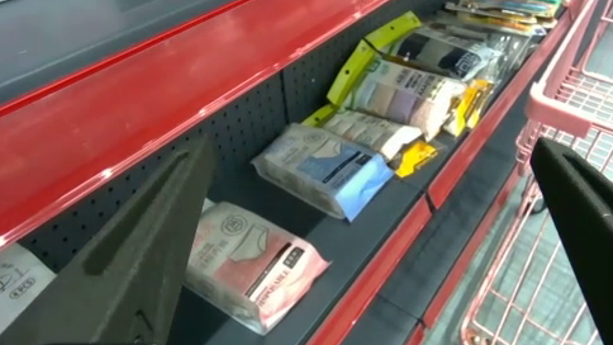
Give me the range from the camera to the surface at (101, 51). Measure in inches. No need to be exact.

6

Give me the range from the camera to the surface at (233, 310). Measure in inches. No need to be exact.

21

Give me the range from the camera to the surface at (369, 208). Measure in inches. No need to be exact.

25

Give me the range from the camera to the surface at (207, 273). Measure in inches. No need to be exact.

22

